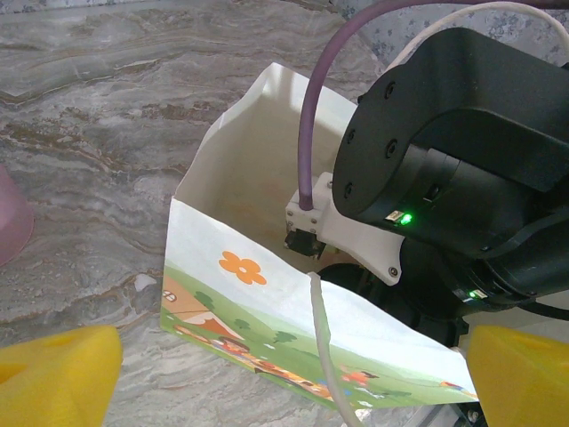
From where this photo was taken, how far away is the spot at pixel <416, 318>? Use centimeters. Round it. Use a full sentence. The range from the camera to the spot at pixel <416, 318> is 20 cm.
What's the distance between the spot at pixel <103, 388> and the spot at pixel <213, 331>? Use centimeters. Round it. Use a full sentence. The actual distance between the spot at pixel <103, 388> and the spot at pixel <213, 331> is close to 21 cm.
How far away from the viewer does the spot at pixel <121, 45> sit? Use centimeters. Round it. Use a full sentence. From where the picture was taken, the spot at pixel <121, 45> is about 51 cm away.
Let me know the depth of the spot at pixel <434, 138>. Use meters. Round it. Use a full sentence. The spot at pixel <434, 138> lies at roughly 0.10 m from the camera.
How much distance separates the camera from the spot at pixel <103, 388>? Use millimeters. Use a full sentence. The depth of the spot at pixel <103, 388> is 86 mm.
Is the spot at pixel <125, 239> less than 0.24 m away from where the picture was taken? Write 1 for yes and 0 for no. 0
